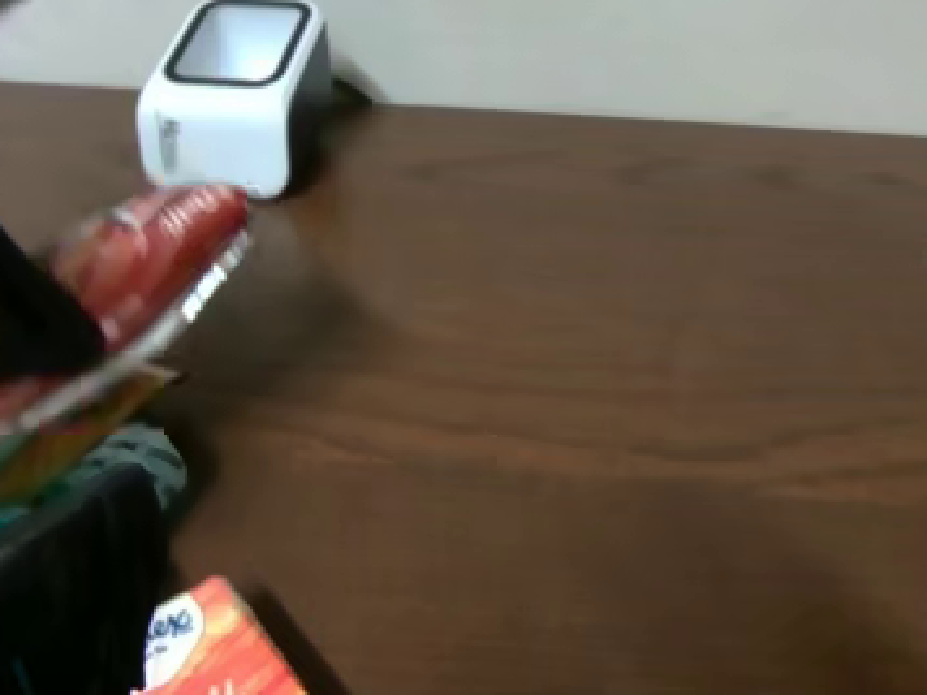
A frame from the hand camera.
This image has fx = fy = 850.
**Along the gripper's forward direction, how far do the fingertips have left to the packet located at <141, 258>? (in meters) Roughly is fine. Answer in a sentence.**
That'd be 0.16 m.

**How distant is the scanner located at <230, 87> from the gripper fingertips? (in meters) Roughly is fine. Tell me briefly.**
About 0.44 m straight-line.

